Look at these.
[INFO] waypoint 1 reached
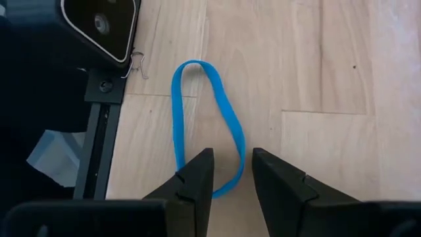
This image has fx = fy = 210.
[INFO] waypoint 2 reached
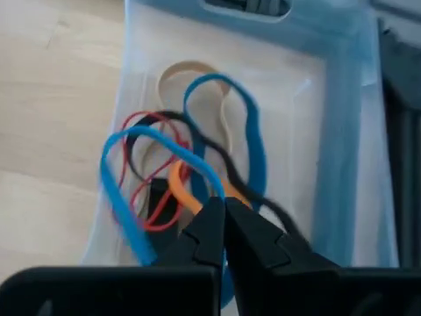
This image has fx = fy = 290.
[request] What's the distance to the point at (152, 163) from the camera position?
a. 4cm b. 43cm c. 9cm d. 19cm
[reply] d
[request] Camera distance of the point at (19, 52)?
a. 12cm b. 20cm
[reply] b
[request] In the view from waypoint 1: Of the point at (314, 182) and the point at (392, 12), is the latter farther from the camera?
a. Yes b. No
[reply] a
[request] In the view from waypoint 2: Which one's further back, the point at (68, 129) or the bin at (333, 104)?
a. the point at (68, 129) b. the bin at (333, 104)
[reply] b
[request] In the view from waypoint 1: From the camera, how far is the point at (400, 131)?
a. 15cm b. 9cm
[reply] b
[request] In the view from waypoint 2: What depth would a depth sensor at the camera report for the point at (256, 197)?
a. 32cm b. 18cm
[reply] b
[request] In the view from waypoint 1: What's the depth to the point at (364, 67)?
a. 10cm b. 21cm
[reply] a
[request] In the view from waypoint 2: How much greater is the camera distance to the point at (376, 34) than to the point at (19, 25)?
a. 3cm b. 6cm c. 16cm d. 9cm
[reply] a
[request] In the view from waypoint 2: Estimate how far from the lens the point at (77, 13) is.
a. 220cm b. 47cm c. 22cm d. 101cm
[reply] c
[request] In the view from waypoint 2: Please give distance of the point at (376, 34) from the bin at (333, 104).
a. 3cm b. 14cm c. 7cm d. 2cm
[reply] c
